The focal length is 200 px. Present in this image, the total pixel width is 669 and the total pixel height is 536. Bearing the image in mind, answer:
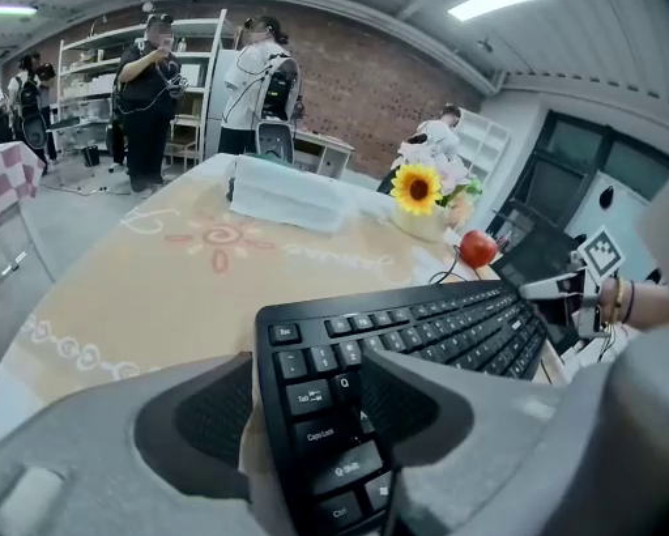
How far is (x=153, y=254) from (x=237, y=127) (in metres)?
1.451

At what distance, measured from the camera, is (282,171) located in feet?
0.762

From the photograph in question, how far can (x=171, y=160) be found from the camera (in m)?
1.855

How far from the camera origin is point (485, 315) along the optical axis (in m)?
0.205

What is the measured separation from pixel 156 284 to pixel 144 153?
1922mm

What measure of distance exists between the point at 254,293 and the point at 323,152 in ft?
8.804

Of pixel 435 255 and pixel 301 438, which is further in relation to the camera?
pixel 435 255

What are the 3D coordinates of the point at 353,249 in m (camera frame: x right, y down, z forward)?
(0.026, -0.026, 0.271)

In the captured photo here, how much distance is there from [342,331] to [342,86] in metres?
3.289

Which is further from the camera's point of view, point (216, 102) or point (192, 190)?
point (216, 102)

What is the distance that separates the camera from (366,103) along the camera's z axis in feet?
7.733

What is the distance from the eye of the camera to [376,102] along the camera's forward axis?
7.739ft

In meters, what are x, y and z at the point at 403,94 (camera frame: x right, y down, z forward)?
(1.102, -2.562, 2.301)

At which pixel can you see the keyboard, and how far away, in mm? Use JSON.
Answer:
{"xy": [424, 330], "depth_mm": 161}

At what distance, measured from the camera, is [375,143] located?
2.768 m

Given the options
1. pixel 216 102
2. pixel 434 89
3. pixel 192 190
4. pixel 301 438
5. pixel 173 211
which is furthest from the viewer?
pixel 434 89

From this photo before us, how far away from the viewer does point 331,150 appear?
2517mm

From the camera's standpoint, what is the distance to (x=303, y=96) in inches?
85.82
